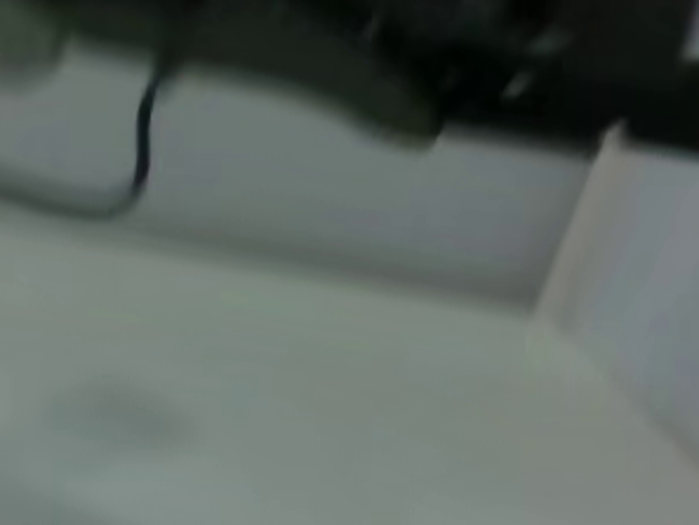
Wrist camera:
The camera sees the spot at column 408, row 182 at a depth of 733 millimetres.
Looking through the camera, the spot at column 260, row 151 is about 706 millimetres away.
The 3D distance between the spot at column 245, row 156 and the spot at column 5, row 156 comes to 117 millimetres.
The spot at column 245, row 156 lies at roughly 705 millimetres from the camera.
